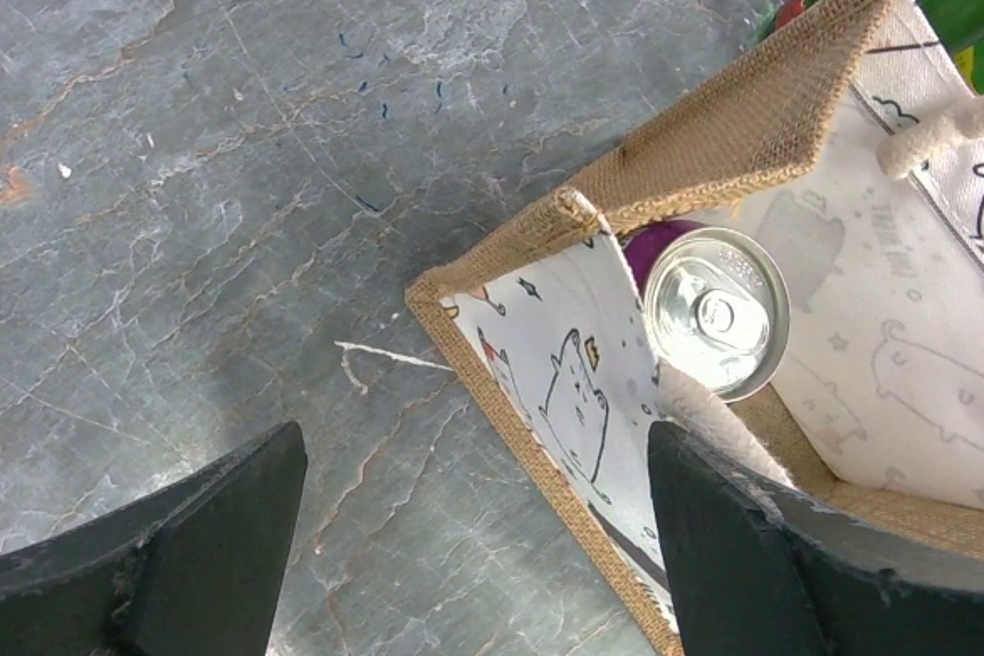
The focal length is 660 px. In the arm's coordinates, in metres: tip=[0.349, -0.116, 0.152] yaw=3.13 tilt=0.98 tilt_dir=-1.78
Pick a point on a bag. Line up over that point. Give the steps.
Bag: pixel (533, 316)
Going straight down, the gripper lands at: (383, 415)
Error right in the image ≈ 0.031 m
Error up in the image ≈ 0.032 m
Image right, in the arm's axes = (cos(yaw), sin(yaw)) = (cos(3.13), sin(3.13)) = (-1.000, 0.012)
Image up, in the arm's axes = (-sin(yaw), cos(yaw)) = (-0.012, -1.000)
Move = error right × image right + error up × image up = 0.031 × (-1.000, 0.012) + 0.032 × (-0.012, -1.000) = (-0.031, -0.032) m
Target = tip + move = (0.349, -0.116) + (-0.031, -0.032) = (0.318, -0.148) m
Length of the move = √((-0.031)² + (-0.032)²) = 0.045 m
Lined up before moving (within 0.02 m)? 0.045 ≥ 0.02, so no
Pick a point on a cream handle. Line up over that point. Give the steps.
Cream handle: pixel (978, 118)
Going straight down, the gripper lands at: (383, 415)
Error right in the image ≈ 0.137 m
Error up in the image ≈ 0.083 m
Image right, in the arm's axes = (cos(yaw), sin(yaw)) = (cos(3.13), sin(3.13)) = (-1.000, 0.012)
Image up, in the arm's axes = (-sin(yaw), cos(yaw)) = (-0.012, -1.000)
Move = error right × image right + error up × image up = 0.137 × (-1.000, 0.012) + 0.083 × (-0.012, -1.000) = (-0.138, -0.081) m
Target = tip + move = (0.349, -0.116) + (-0.138, -0.081) = (0.211, -0.197) m
Length of the move = √((-0.138)² + (-0.081)²) = 0.160 m
Lined up before moving (within 0.02 m)? 0.160 ≥ 0.02, so no
